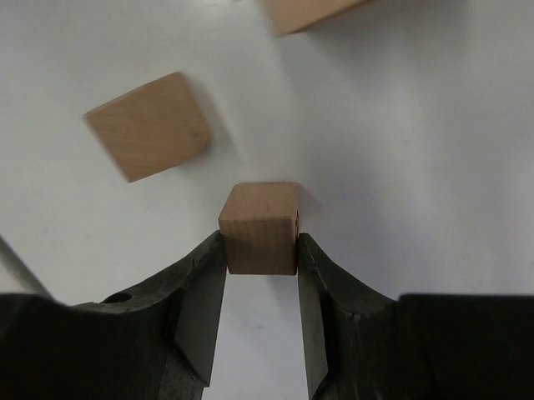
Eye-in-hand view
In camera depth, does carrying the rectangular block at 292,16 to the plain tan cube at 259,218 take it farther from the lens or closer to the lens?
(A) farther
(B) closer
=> (A) farther
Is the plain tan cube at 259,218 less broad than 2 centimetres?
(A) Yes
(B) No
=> (B) No
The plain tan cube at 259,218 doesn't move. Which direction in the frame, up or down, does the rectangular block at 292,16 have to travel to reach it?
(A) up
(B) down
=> (B) down
